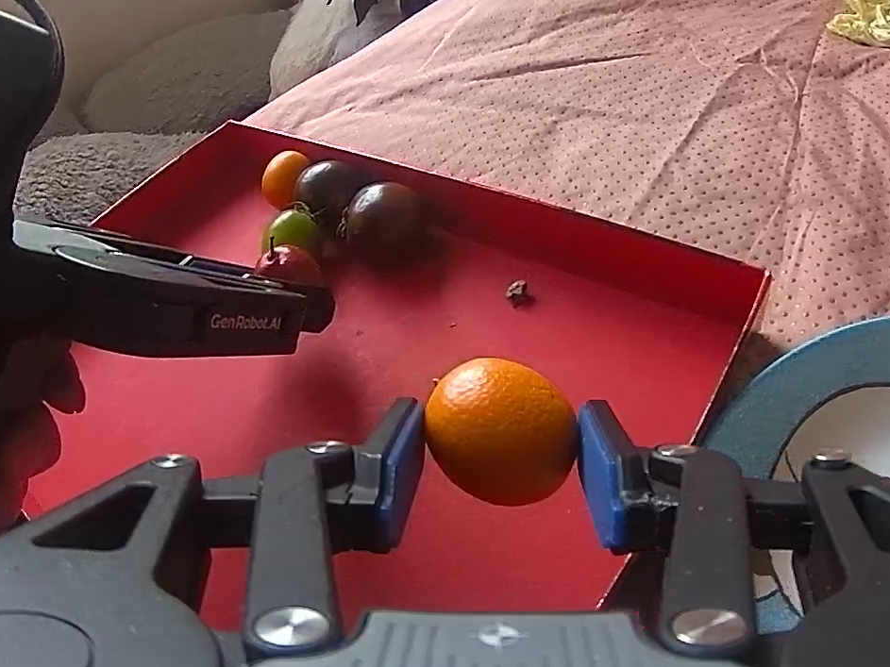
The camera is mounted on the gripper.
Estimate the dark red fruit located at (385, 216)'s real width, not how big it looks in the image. 38 millimetres.
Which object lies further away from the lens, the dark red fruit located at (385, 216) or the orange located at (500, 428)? The dark red fruit.
